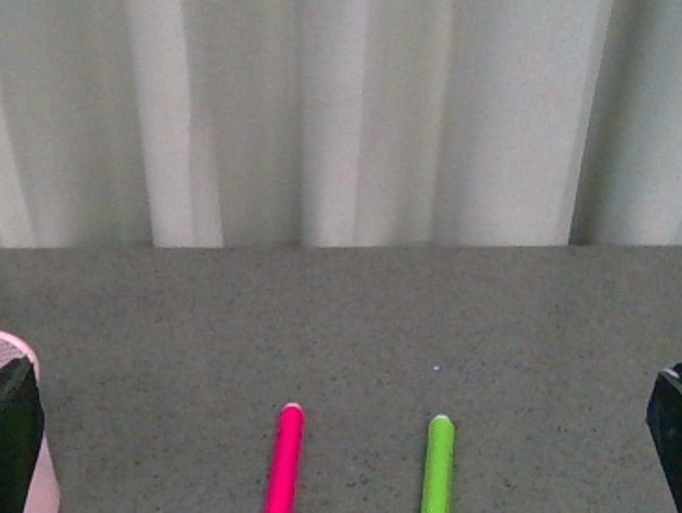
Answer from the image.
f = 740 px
For alignment with the green pen seen at 440,452, would you move the gripper left or right? -> right
How far away from the viewer does the pink pen seen at 291,431 sit? No need to be exact. -> 46cm
From the gripper's perspective, how far above or below its aim is the pink pen seen at 291,431? No need to be exact. -> down: 28cm
